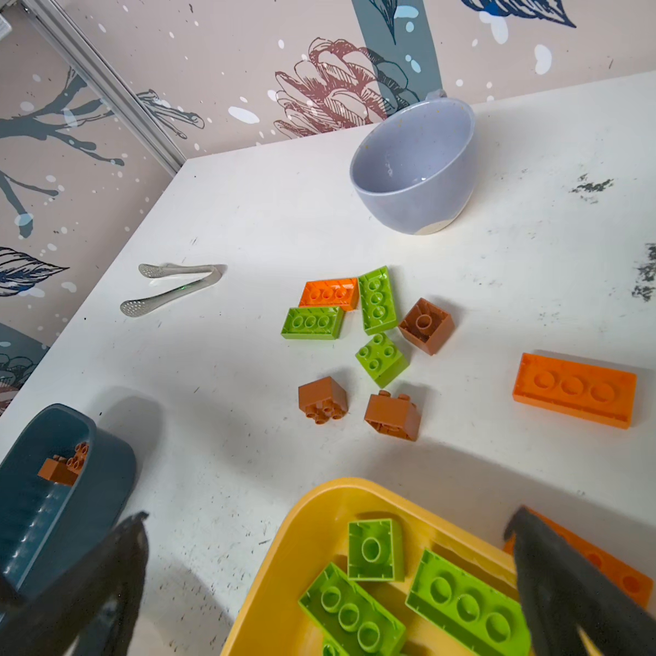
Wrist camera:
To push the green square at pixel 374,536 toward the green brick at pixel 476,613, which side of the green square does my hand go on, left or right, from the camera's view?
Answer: left
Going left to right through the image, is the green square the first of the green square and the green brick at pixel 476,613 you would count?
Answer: yes
